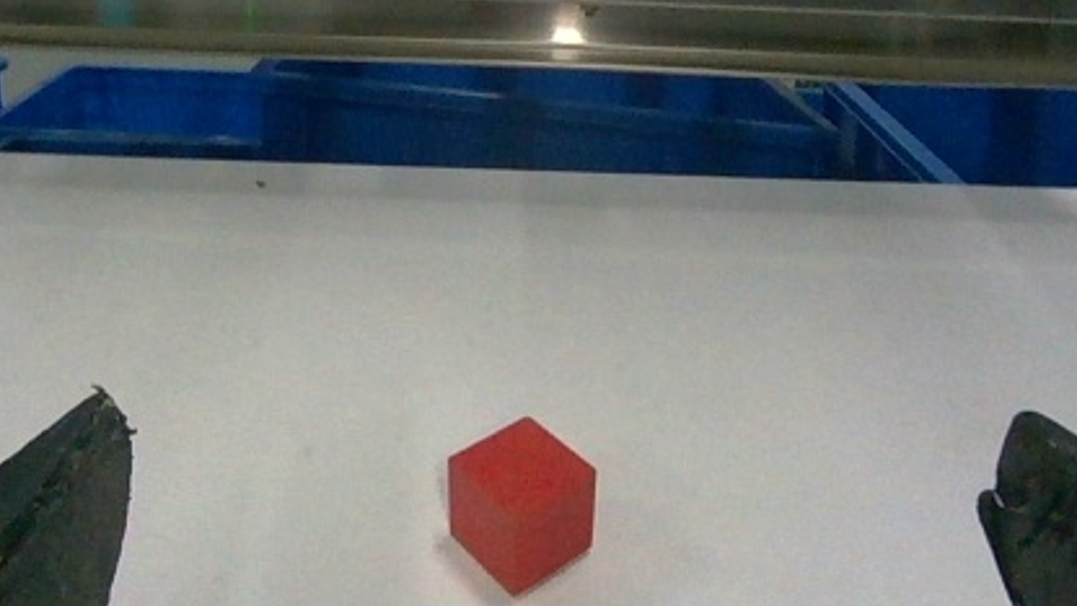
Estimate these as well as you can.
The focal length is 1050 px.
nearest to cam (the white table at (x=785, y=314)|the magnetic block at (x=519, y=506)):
magnetic block
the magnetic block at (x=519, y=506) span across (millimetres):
52
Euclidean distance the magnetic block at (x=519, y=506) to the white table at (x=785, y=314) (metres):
0.20
